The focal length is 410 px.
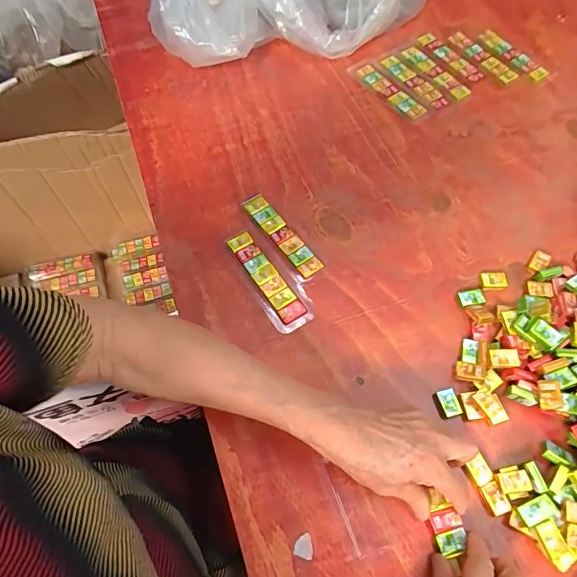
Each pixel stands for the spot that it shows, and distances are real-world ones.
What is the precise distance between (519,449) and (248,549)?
9.97 inches

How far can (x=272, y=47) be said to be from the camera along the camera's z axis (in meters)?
0.63

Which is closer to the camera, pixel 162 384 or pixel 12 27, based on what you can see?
pixel 162 384

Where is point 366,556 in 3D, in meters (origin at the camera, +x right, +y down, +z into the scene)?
(0.063, 0.217, 0.318)

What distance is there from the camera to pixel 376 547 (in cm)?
32.2

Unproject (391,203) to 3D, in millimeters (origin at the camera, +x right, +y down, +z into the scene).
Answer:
(123, -99, 495)

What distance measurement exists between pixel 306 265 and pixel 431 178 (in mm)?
201

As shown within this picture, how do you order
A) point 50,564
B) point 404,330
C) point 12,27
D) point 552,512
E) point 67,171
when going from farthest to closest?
point 12,27 > point 67,171 > point 404,330 > point 552,512 > point 50,564

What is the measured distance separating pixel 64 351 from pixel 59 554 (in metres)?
0.12

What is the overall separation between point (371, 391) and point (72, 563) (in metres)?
0.26

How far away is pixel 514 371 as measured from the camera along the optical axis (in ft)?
1.23

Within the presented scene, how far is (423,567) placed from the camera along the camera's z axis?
1.028 ft

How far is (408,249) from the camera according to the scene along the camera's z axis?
18.32 inches

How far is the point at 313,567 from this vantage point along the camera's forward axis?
315 millimetres

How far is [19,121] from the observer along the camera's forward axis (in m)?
0.98

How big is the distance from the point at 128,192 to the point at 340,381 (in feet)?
1.89

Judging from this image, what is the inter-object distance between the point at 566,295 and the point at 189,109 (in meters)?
0.51

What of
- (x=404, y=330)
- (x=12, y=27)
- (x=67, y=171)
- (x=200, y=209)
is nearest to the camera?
(x=404, y=330)

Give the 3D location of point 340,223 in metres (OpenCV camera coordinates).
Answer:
(0.061, -0.073, 0.481)

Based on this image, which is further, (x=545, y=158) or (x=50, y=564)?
(x=545, y=158)

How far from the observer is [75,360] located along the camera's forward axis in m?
0.28

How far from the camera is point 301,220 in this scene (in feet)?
1.58
